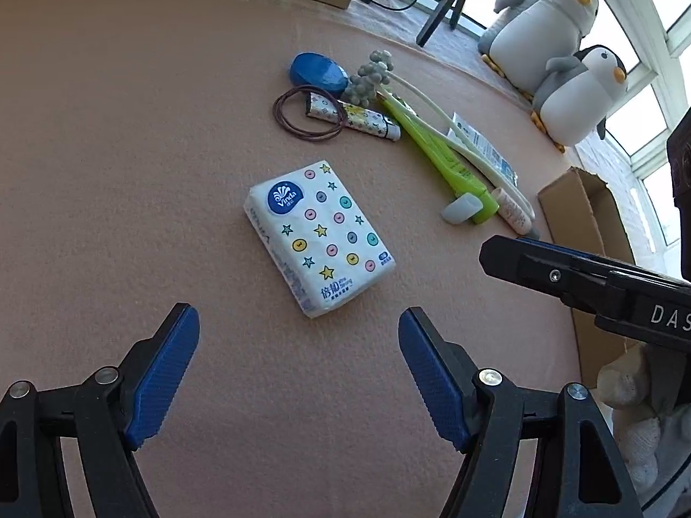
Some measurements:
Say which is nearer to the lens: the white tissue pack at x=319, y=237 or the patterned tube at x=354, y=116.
the white tissue pack
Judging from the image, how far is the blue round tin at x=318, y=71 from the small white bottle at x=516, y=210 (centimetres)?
about 22.4 cm
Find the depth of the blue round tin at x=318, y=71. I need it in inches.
about 10.1 in
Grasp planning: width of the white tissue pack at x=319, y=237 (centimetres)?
about 5.7 cm
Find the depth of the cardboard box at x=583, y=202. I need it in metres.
about 0.266 m
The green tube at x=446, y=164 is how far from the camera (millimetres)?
about 256 mm
